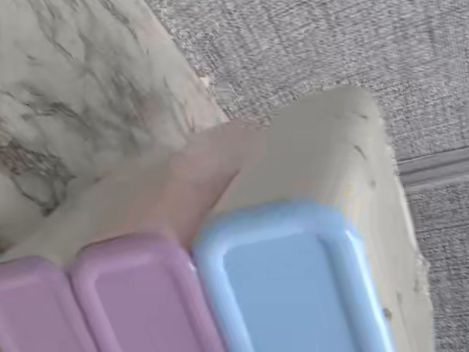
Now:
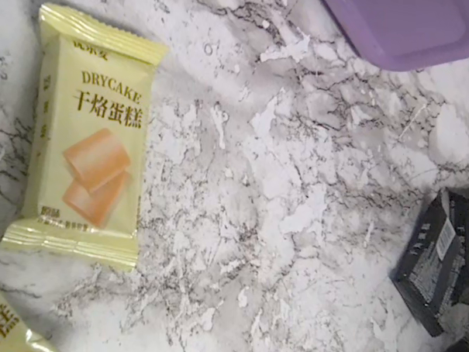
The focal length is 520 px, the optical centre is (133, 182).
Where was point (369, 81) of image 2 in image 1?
hidden
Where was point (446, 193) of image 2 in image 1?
out of view
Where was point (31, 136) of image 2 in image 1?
out of view
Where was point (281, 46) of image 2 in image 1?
hidden
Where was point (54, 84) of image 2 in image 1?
out of view
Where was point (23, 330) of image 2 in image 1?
out of view
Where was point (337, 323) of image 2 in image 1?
out of view
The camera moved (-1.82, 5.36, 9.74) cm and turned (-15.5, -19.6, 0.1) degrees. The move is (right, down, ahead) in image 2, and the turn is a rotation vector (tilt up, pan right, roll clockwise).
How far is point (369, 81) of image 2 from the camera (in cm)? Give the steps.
In image 1: hidden, so can't triangulate
Depth by eye ≈ 33.2 cm
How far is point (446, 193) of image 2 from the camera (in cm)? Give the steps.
In image 1: out of view, so can't triangulate
Depth by eye ≈ 38.1 cm
